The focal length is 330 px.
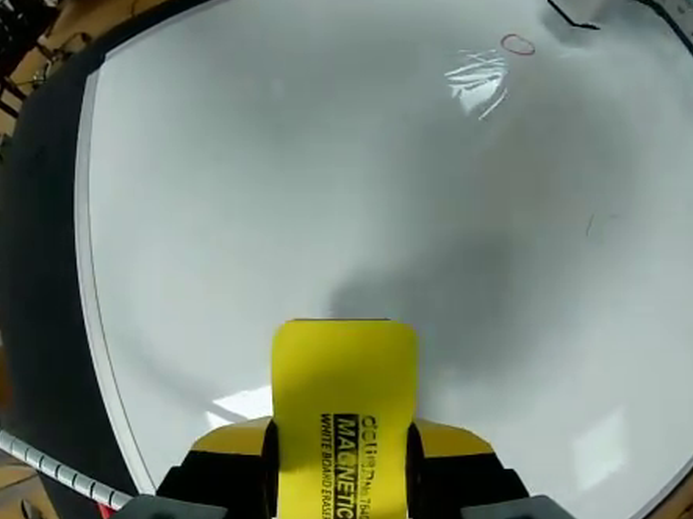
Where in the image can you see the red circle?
(518, 42)

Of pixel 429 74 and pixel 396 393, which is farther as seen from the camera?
pixel 429 74

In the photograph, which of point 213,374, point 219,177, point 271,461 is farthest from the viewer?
point 219,177

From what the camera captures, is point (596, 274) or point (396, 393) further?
point (596, 274)

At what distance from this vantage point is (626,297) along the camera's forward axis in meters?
0.168

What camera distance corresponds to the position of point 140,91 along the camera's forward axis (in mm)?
210

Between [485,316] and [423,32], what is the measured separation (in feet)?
0.710

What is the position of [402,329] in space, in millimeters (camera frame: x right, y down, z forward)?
(18, 21, 100)

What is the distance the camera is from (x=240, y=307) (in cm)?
17.4

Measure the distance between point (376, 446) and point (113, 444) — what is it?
19.6cm

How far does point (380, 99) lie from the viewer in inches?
7.77

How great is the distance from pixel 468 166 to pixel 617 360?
16.7 centimetres

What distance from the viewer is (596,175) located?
18.5 centimetres

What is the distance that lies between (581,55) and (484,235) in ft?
0.777

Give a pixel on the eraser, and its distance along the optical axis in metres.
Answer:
(343, 446), 0.090 metres

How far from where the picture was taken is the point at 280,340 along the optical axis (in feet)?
0.325

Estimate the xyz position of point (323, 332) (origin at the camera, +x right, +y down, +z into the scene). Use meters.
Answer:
(-0.007, 0.022, 0.099)

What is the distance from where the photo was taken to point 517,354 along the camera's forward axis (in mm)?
165

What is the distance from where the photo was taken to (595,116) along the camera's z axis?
19.5 centimetres
